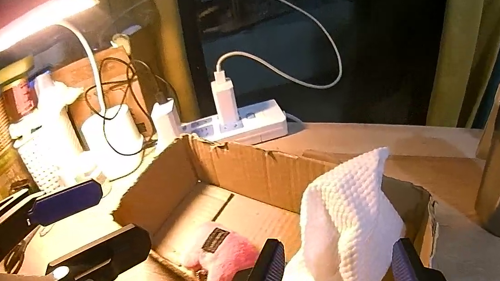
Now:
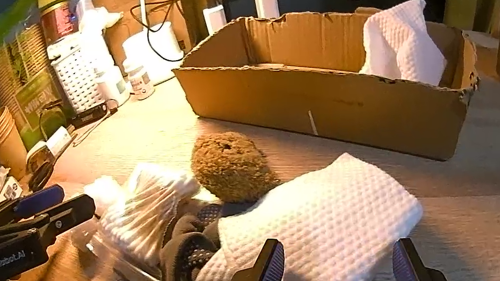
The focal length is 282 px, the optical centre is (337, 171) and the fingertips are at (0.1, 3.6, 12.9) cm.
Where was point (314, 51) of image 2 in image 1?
[260, 186]
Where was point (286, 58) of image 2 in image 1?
[233, 185]
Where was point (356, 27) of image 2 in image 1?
[303, 172]
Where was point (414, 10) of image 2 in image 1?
[366, 180]
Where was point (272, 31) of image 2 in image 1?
[216, 156]
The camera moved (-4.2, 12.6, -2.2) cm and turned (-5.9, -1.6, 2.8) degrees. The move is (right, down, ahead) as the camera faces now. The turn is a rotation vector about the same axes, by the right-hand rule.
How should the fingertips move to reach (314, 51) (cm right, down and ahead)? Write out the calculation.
Match in image 1: (260, 186)
Lens distortion: too large to triangulate
Depth by eye ~ 29.5 cm
Right of the camera ~ -2.6 cm
Down from the camera ~ -13.5 cm
Offset = (right, down, depth) - fingertips = (-2.6, -13.5, 29.5) - (0.1, 3.6, 12.9) = (-2.7, -17.1, 16.6) cm
Would the fingertips close on that exact spot? no
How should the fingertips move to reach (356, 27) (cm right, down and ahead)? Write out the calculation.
Match in image 1: (303, 172)
Lens distortion: too large to triangulate
Depth by eye ~ 26.1 cm
Right of the camera ~ 2.0 cm
Down from the camera ~ -14.9 cm
Offset = (right, down, depth) - fingertips = (2.0, -14.9, 26.1) - (0.1, 3.6, 12.9) = (1.9, -18.5, 13.2) cm
Would the fingertips close on that exact spot? no
